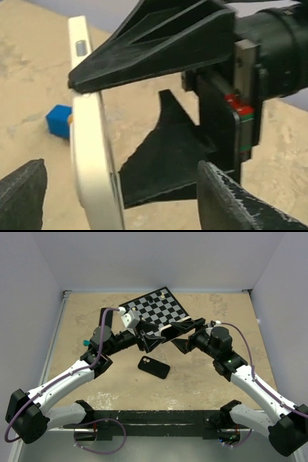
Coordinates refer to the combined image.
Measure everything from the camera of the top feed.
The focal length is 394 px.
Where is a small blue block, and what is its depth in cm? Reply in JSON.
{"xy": [59, 121], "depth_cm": 55.1}
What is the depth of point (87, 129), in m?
0.153
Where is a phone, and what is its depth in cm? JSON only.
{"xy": [97, 159], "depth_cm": 14.2}
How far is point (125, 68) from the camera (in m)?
0.175
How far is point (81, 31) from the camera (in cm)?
22.8
